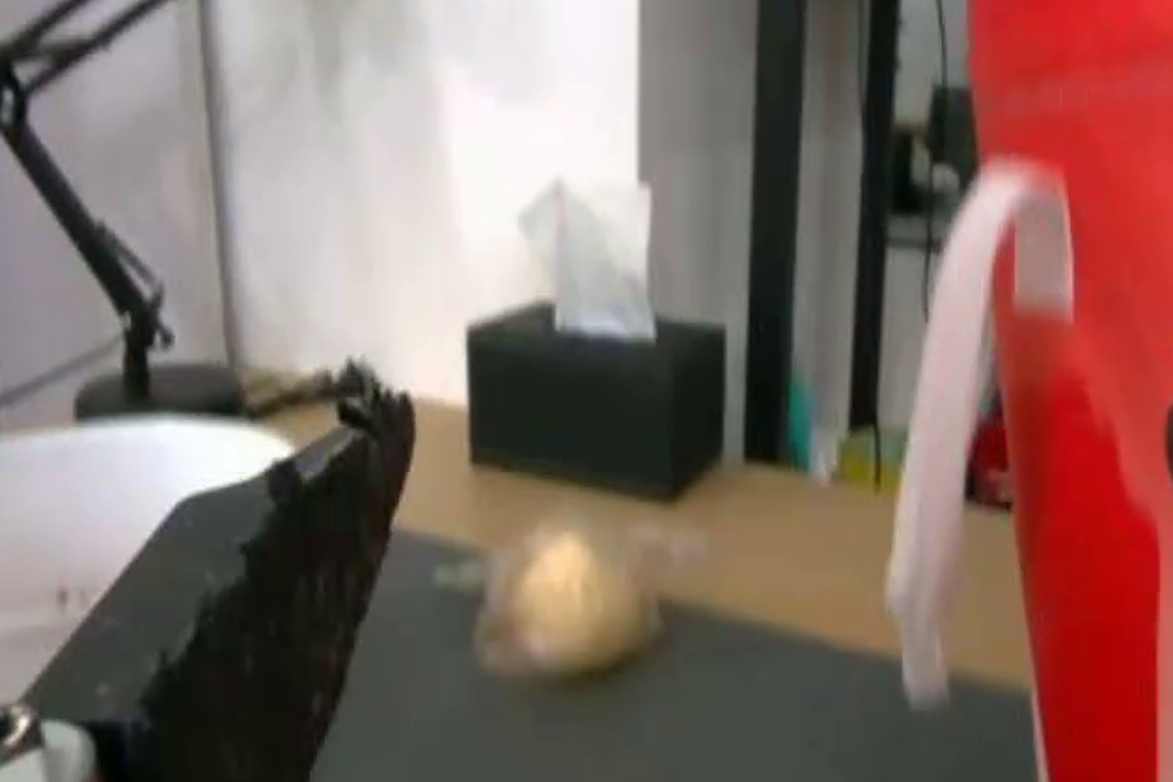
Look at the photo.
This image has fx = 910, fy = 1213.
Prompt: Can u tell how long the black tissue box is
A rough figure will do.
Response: 228 mm

